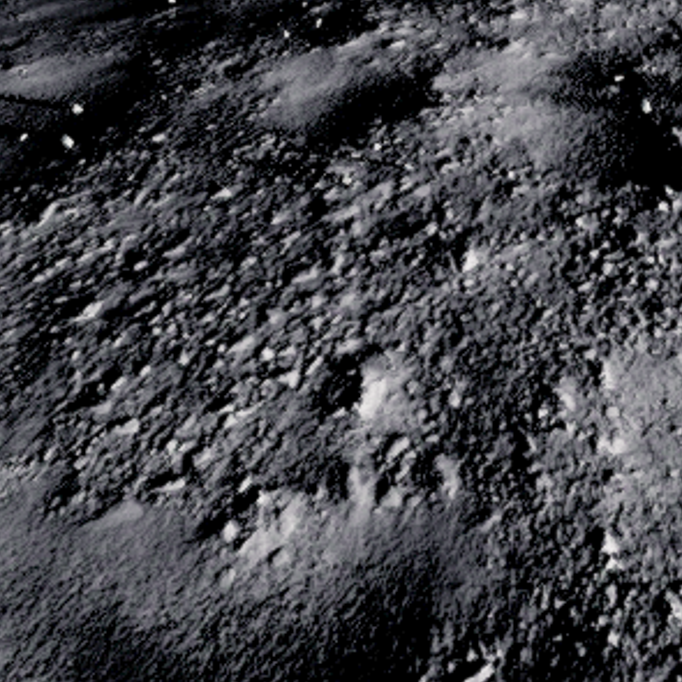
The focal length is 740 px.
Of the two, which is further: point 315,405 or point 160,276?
point 160,276

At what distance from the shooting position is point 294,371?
6.33 feet

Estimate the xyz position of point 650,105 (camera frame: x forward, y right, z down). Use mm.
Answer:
(2722, 1227, -930)

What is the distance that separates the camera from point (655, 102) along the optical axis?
108 inches

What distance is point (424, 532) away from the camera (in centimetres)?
160

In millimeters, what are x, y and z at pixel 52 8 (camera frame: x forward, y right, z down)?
(4073, -1631, -1893)

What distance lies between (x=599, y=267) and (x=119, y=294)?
140 centimetres

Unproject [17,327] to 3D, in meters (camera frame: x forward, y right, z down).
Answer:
(2.15, -0.88, -0.06)

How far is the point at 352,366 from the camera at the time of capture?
1.92 metres

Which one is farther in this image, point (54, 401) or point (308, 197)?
point (308, 197)

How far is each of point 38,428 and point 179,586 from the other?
0.58 meters

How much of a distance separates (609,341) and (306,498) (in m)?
0.87

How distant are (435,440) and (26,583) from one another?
88cm

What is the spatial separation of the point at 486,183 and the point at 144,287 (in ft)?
3.76

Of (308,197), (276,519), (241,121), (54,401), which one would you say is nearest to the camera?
(276,519)

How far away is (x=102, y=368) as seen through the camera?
2003 millimetres

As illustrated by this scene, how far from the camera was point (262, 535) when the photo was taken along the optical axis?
1634 mm

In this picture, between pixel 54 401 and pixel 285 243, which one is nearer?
pixel 54 401

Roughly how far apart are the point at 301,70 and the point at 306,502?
2120 mm

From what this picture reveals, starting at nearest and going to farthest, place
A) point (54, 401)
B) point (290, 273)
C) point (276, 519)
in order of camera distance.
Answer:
point (276, 519)
point (54, 401)
point (290, 273)

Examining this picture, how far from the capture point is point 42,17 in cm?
395

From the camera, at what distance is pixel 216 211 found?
2.45m

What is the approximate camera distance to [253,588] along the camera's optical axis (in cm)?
156
